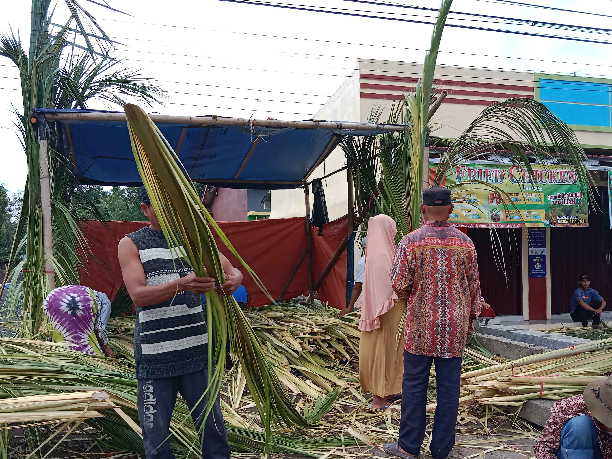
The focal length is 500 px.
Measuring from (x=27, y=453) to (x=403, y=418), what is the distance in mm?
2193

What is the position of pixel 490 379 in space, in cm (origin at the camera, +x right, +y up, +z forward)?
(143, -116, 392)

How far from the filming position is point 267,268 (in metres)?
8.10

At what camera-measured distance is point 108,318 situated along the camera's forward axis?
15.3 feet

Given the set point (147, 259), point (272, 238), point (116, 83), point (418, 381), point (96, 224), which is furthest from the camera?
point (272, 238)

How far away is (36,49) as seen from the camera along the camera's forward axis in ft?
15.4

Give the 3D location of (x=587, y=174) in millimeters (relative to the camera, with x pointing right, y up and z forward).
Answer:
(2236, 437, 4126)

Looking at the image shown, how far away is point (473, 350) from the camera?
17.1 feet

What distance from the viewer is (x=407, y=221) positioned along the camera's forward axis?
15.4ft

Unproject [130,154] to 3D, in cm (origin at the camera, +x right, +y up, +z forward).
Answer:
(-226, 97, 641)

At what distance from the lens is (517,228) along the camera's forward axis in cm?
1030

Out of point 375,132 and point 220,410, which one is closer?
point 220,410

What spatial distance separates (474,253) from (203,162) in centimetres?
467

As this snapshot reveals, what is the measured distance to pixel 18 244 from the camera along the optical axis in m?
4.90

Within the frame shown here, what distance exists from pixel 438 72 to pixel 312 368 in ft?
25.7

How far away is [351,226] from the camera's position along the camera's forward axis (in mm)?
6897

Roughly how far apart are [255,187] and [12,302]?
435cm

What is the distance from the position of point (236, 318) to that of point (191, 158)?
4674 millimetres

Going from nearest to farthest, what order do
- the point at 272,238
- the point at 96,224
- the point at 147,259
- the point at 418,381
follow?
the point at 147,259 < the point at 418,381 < the point at 96,224 < the point at 272,238

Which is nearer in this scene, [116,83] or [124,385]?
[124,385]

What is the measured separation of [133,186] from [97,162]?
1107 mm

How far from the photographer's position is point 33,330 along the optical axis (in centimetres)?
433

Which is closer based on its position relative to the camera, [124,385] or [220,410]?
[220,410]
